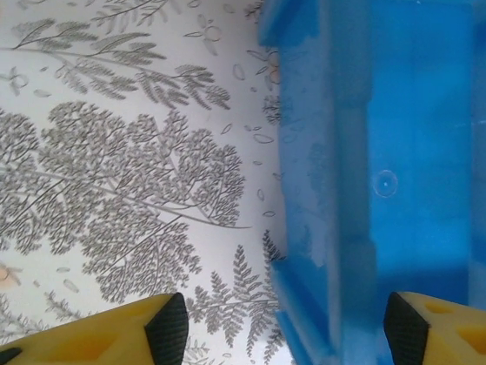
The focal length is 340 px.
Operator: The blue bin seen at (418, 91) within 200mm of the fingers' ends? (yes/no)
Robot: yes
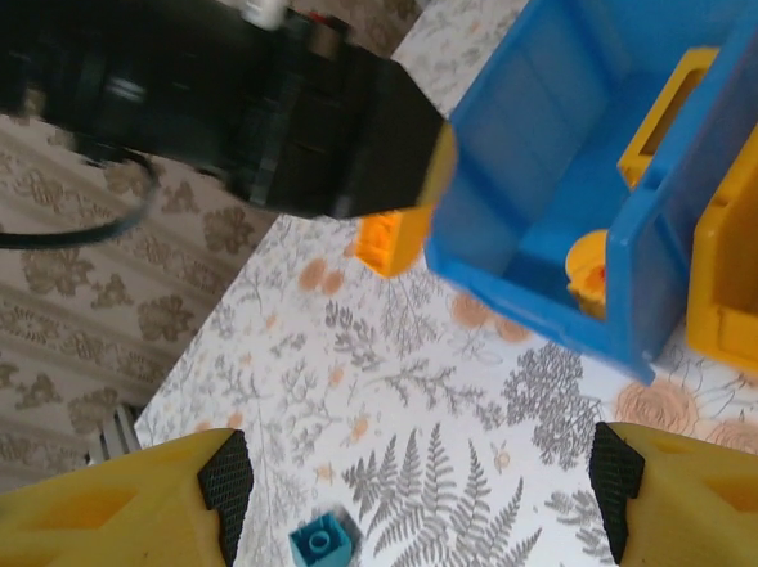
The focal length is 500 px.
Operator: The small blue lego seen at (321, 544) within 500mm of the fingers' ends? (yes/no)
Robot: yes
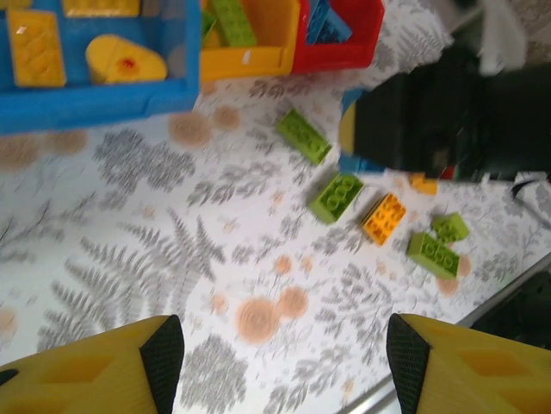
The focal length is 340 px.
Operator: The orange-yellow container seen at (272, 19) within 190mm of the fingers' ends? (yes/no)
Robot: no
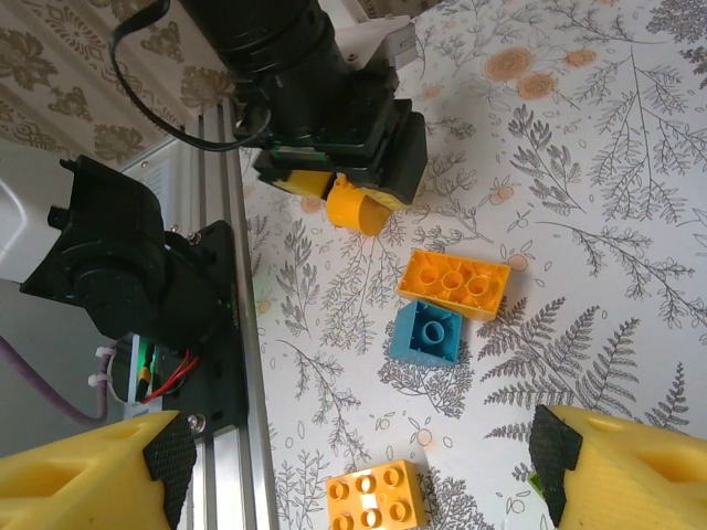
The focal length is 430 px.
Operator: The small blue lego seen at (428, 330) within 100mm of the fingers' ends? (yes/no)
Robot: no
